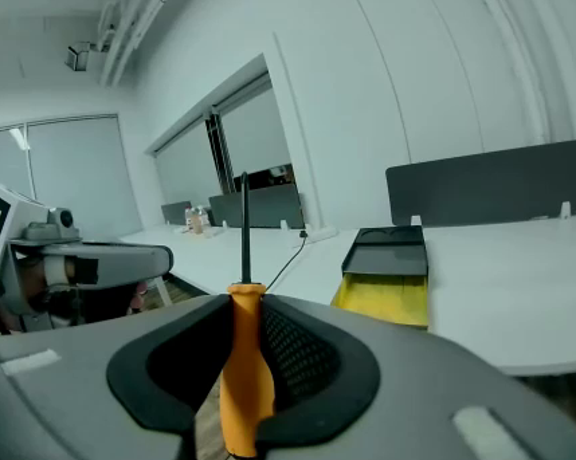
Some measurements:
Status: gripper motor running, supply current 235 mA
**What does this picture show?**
It shows a gripper holding a screwdriver in front of white tables in a pale-walled room.

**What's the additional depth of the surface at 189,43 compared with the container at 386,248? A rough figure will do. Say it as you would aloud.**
fifty-four centimetres

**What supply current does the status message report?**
The reported supply current is 235 mA.

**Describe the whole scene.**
A gripper holds a screwdriver upright in a room with pale walls and long white tables. A yellow and dark tray or box sits on the table to the right, and dark divider panels stand along the tables. Part of a robot arm or similar machine is visible on the left, and there are windows in the walls.

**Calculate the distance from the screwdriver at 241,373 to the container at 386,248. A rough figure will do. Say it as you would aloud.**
fifty-five centimetres

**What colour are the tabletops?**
The tabletops are white.

